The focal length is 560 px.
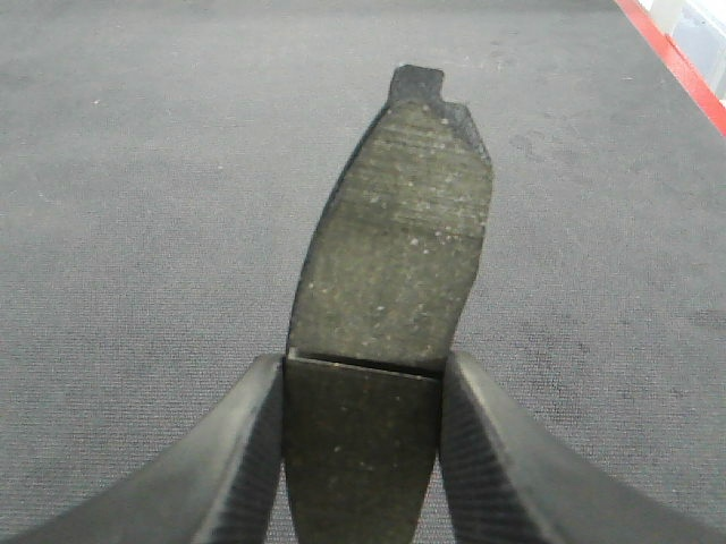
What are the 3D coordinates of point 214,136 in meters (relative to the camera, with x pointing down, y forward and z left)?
(-0.113, 0.537, 0.141)

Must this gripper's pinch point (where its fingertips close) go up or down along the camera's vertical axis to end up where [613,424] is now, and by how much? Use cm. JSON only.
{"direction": "down", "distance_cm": 6.7}

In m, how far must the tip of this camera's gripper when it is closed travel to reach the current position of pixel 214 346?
0.262

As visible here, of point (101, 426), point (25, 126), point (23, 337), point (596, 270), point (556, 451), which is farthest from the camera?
point (25, 126)

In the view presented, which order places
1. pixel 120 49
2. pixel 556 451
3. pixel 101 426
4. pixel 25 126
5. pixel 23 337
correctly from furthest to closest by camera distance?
pixel 120 49 → pixel 25 126 → pixel 23 337 → pixel 101 426 → pixel 556 451

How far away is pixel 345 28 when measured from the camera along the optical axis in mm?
716

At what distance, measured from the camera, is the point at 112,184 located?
1.587 ft

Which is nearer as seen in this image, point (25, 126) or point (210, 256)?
point (210, 256)

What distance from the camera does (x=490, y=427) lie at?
0.086m

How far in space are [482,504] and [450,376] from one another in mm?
43

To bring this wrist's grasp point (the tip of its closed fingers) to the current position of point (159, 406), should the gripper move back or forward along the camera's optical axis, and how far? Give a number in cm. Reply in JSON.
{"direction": "forward", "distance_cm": 21.2}

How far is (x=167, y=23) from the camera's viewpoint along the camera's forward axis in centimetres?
72.4

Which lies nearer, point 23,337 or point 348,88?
point 23,337

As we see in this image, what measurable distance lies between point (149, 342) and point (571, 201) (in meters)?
0.343

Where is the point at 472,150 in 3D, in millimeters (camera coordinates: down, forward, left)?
(-20, 110, -21)

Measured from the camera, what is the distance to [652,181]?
0.486 m

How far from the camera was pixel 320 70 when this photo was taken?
0.635 meters

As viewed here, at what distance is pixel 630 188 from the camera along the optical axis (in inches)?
18.84

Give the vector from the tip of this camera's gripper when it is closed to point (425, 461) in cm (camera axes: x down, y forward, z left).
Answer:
(1.5, 0.1, -1.3)

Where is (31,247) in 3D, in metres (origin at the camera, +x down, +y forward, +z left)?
(-0.005, 0.428, 0.251)

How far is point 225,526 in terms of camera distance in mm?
60

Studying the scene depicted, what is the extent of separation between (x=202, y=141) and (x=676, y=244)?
41.5 centimetres

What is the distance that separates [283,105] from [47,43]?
1.090ft

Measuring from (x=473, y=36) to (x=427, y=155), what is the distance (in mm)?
653

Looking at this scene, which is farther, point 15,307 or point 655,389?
point 15,307

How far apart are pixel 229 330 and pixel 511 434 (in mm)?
308

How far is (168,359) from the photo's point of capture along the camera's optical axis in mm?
356
